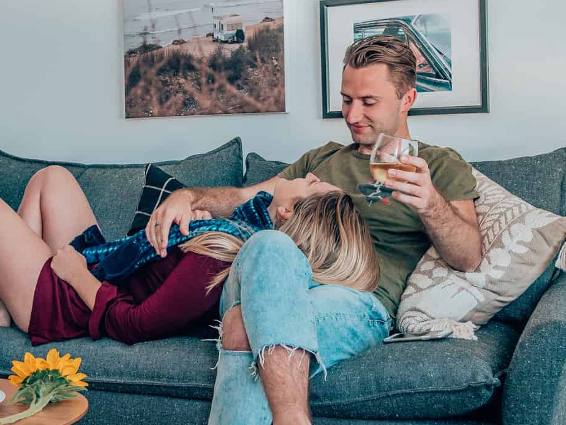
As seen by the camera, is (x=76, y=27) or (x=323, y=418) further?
(x=76, y=27)

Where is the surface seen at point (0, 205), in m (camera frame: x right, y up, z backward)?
(-0.76, 0.02, -2.34)

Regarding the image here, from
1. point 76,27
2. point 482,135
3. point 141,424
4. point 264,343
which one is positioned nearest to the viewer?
point 264,343

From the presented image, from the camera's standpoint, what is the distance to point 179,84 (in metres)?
3.08

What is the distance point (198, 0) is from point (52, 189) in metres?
0.93

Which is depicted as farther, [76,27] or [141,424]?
[76,27]

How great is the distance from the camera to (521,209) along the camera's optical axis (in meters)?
2.13

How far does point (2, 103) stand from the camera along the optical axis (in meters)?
3.39

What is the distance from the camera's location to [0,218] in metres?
2.30

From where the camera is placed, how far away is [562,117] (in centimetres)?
263

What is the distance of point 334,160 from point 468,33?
669 mm

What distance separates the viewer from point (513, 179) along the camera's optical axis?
2.36 meters

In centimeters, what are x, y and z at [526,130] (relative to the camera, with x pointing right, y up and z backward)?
(73, 24, -267)

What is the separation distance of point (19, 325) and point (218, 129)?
109 cm

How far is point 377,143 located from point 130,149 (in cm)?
162

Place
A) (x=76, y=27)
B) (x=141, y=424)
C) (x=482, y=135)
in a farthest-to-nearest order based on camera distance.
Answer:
(x=76, y=27), (x=482, y=135), (x=141, y=424)

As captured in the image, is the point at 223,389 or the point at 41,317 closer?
the point at 223,389

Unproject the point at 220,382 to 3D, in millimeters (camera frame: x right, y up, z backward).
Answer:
(-126, -340, -1770)

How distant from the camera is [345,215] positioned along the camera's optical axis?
209 cm

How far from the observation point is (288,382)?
5.50ft

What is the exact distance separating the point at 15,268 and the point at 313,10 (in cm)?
131

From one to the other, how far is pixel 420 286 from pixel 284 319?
49cm

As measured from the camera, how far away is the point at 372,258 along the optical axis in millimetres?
2084
